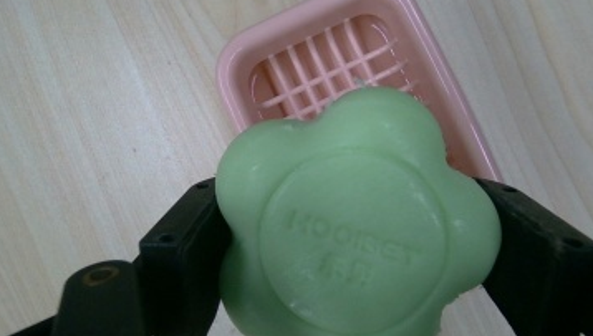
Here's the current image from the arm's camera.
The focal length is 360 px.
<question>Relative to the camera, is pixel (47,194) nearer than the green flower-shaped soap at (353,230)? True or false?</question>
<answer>false</answer>
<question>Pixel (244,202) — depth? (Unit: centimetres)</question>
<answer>7.2 centimetres</answer>
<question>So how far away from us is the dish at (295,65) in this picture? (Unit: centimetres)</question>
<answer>15.5 centimetres</answer>
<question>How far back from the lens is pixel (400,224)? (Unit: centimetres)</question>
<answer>6.6 centimetres</answer>
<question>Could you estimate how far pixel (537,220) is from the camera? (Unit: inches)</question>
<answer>2.8 inches</answer>
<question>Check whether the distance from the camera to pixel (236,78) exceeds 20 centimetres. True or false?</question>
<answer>false</answer>
